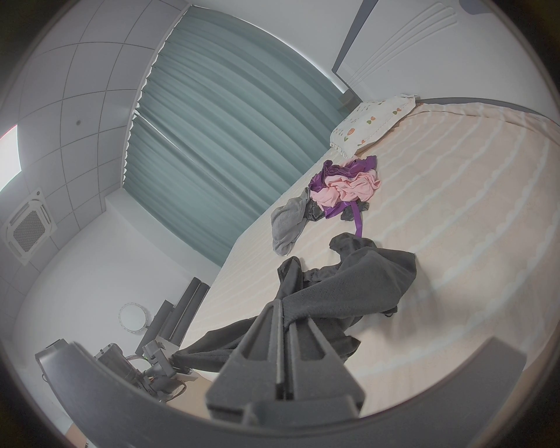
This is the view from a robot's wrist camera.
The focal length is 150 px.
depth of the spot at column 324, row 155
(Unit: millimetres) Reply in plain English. The estimated depth of the spot at column 324, row 155 from the camera is 1166 mm.
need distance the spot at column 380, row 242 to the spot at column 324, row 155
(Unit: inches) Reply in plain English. The distance from the spot at column 380, row 242 to the spot at column 324, row 155 is 43.0 in.
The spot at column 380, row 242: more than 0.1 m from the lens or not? yes
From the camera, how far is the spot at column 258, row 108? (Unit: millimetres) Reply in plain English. The depth of the spot at column 258, row 108 is 1321 mm.
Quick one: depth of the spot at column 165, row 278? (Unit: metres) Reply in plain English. From where the picture was taken, the spot at column 165, row 278 is about 2.366 m away.
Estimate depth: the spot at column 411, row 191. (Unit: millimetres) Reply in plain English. The spot at column 411, row 191 sits 276 mm from the camera.
